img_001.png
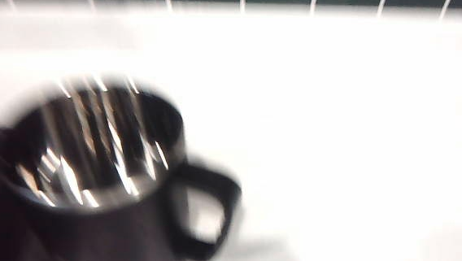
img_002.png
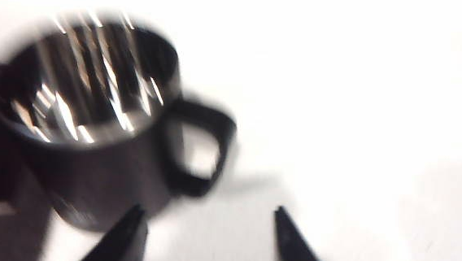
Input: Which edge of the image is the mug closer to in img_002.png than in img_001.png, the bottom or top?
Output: top
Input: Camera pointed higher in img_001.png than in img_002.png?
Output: yes
